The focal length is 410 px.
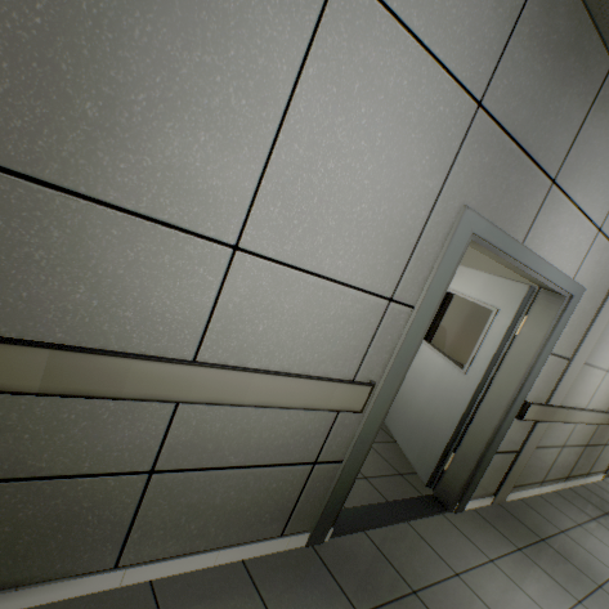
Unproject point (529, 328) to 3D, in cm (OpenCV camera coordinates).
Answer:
(185, 20, 332)

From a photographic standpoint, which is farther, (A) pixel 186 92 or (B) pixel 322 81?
(B) pixel 322 81

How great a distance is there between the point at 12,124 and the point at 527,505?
5151 millimetres

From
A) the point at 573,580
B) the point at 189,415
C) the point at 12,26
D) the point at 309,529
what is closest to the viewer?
the point at 12,26

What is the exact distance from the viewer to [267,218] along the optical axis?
1.58 meters

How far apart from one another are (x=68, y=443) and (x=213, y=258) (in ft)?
2.76

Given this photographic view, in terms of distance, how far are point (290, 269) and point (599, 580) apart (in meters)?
3.98

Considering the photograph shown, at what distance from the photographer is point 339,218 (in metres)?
1.76

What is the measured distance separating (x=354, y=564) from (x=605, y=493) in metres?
5.14

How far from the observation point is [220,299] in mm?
1597

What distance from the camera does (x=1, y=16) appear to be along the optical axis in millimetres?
1025

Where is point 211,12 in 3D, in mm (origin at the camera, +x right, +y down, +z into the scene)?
(-269, -851, 1248)

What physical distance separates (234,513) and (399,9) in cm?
233

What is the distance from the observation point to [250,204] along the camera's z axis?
60.0 inches

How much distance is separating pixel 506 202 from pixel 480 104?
61 centimetres

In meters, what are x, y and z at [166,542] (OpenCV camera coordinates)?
(-0.64, 1.12, 1.90)

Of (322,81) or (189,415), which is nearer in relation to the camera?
(322,81)

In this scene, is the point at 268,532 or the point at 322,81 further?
the point at 268,532

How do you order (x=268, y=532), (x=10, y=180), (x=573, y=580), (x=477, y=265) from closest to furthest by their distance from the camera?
(x=10, y=180)
(x=268, y=532)
(x=573, y=580)
(x=477, y=265)

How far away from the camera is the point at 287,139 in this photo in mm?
1511

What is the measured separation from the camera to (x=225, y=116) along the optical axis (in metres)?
1.37

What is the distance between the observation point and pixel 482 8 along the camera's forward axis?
1758 mm

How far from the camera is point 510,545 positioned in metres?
3.37
